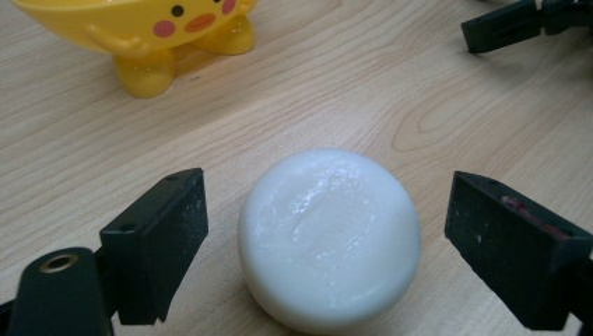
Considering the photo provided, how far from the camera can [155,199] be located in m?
0.075

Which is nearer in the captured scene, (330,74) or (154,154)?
(154,154)

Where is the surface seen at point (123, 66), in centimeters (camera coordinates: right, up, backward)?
(-9.3, 5.5, -16.3)

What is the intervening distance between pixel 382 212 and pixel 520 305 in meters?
0.045

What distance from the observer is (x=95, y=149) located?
153 millimetres

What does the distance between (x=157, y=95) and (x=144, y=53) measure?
32 millimetres

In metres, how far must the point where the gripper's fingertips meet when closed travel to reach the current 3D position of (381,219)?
0.024

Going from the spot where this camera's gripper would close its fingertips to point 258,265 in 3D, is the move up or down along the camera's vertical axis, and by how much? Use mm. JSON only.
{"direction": "down", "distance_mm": 23}

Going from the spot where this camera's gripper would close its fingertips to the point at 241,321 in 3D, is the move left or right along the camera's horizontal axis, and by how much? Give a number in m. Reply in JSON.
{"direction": "left", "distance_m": 0.031}

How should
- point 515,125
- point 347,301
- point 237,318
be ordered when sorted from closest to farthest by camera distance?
point 347,301, point 237,318, point 515,125

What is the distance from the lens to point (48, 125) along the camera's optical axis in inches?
6.24

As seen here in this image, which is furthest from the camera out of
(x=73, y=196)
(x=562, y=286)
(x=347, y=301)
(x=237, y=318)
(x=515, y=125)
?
(x=515, y=125)

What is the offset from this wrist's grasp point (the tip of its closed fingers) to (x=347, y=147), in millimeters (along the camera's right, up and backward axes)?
(18, 19, -50)

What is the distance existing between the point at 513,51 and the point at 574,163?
0.311ft

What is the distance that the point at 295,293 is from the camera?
3.56 inches

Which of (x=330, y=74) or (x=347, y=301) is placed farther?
(x=330, y=74)

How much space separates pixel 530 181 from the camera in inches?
6.26

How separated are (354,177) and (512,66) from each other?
0.577 ft

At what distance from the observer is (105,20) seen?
0.127 meters

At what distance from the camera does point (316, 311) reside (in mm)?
89

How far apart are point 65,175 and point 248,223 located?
105mm

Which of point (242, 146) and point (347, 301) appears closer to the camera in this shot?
point (347, 301)

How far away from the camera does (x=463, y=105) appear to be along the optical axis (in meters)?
0.185

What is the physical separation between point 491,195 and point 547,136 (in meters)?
0.142

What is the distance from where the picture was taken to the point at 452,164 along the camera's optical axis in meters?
0.161

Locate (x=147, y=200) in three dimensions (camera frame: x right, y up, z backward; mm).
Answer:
(-37, -8, -75)

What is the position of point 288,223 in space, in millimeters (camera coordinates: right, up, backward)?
(-3, -18, -101)
